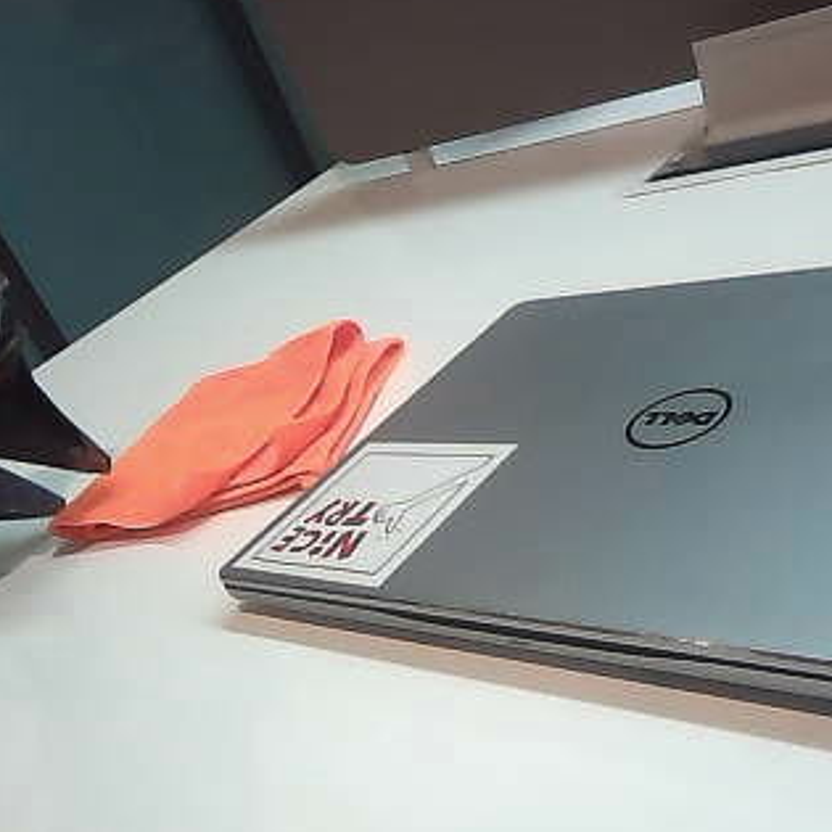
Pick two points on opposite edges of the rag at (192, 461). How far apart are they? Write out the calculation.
Real size ≈ 20.2 cm
Endpoints: (52, 524), (394, 371)
Apparent size = sqrt((394 - 52)^2 + (524 - 371)^2) = 375 px
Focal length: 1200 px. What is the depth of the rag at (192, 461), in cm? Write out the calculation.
Depth = focal length * real size / apparent size = 1200 * 20.2 / 375 = 64.6 cm
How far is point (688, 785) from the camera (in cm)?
31.1
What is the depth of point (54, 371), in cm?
99.0
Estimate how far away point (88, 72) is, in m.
3.442
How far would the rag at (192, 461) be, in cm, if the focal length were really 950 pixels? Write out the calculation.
Depth = focal length * real size / apparent size = 950 * 20.2 / 375 = 51.2 cm
